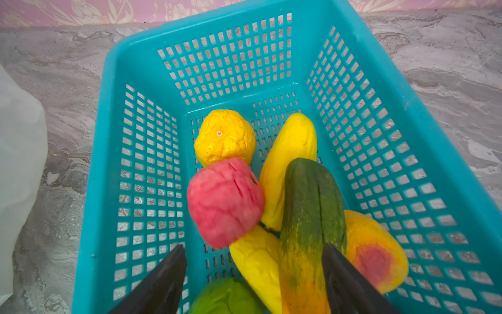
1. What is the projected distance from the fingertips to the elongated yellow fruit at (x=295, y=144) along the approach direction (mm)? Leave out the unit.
122
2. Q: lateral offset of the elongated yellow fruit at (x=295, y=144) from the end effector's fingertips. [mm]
right 49
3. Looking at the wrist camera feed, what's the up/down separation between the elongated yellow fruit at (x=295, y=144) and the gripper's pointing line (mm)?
up 8
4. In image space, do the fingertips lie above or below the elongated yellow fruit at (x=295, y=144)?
below
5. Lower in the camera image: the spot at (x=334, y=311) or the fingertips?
the spot at (x=334, y=311)
